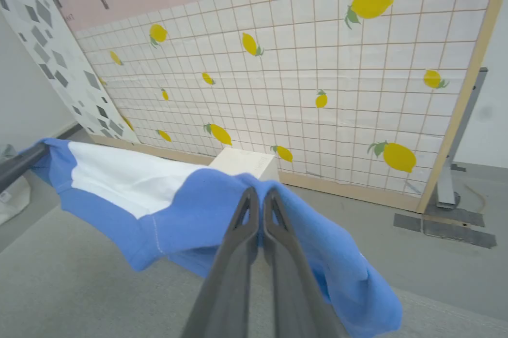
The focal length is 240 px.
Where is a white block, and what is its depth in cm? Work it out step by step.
Pixel: (237, 161)
Endpoints: (214, 159), (277, 169)
Size in the image = sqrt((277 - 214)**2 + (169 - 159)**2) = 64 px
Physical size ~ 23.9 cm
Depth = focal length * physical size / size in the image = 240 * 23.9 / 64 = 89.6 cm
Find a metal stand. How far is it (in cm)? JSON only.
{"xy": [448, 199], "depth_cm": 64.4}
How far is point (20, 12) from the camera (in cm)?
99.5
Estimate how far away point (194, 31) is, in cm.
66.6
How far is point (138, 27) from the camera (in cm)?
74.6
